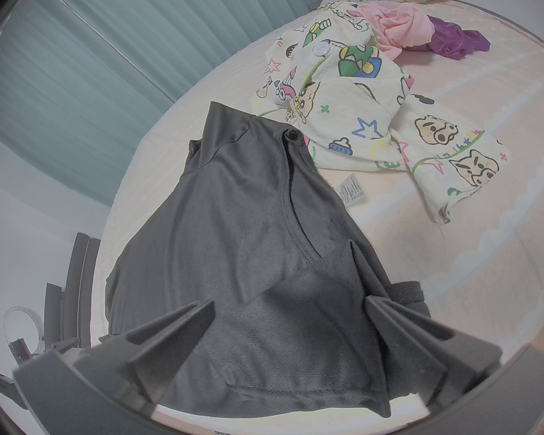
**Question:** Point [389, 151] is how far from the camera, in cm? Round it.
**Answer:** Somewhere near 12 cm.

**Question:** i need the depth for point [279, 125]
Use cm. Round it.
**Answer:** 20 cm or so.

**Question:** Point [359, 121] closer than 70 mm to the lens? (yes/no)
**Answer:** No.

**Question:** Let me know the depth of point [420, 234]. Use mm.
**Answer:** The depth is 101 mm.

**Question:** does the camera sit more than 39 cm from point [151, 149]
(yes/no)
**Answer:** Yes.

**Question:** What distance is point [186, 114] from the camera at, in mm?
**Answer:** 574 mm, roughly.

